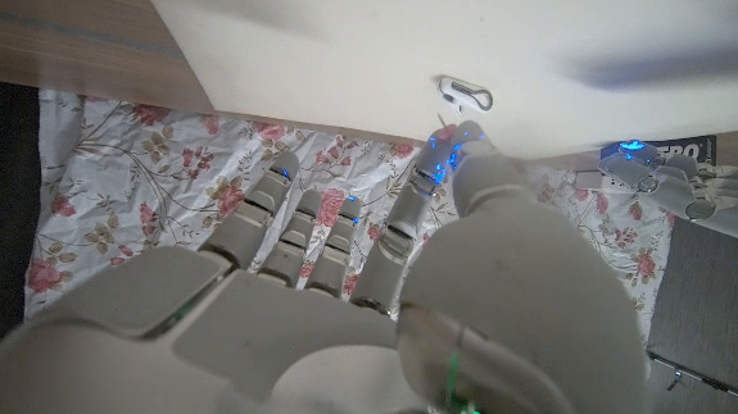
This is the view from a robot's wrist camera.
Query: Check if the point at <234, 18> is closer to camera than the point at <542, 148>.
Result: Yes.
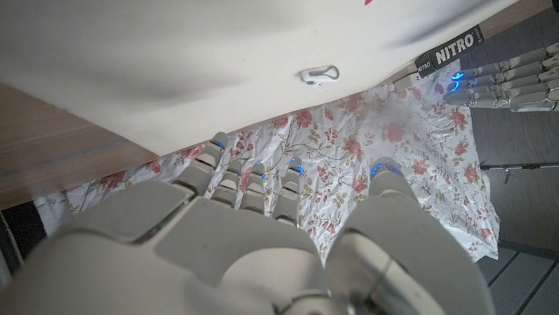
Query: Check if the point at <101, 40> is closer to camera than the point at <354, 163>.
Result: Yes.
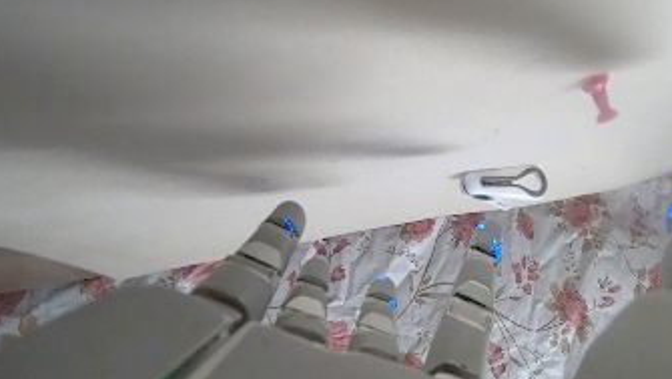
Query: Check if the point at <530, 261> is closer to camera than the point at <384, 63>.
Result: No.
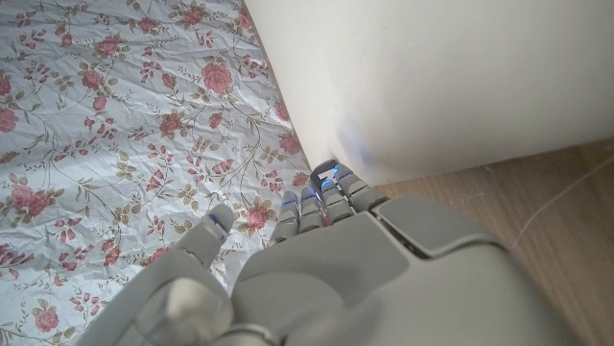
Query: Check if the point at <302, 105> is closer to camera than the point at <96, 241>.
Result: Yes.
